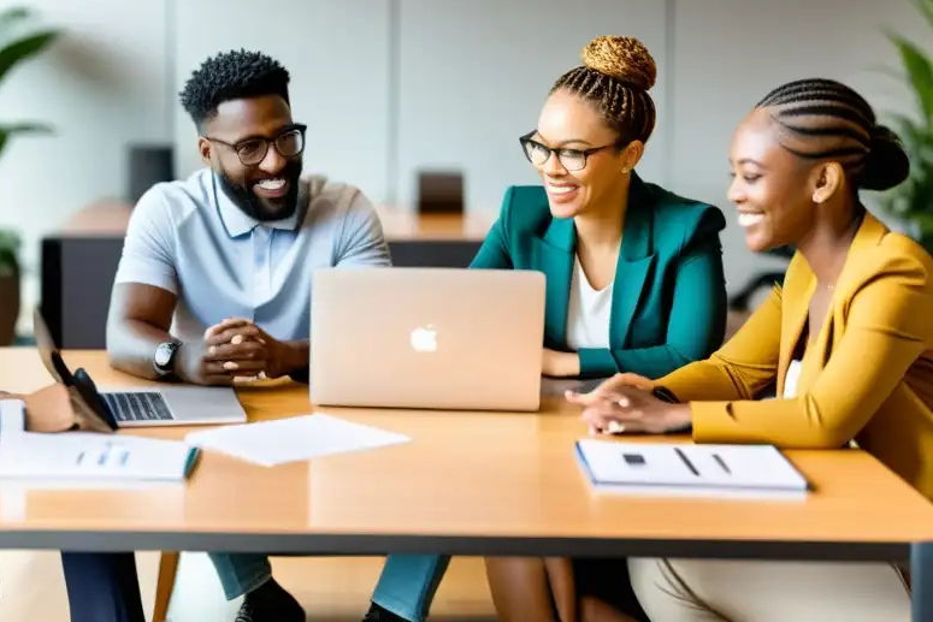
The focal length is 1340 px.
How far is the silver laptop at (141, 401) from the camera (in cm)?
224.2
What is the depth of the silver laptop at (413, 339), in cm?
222.9
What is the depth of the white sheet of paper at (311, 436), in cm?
206.0
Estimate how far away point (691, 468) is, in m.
1.87
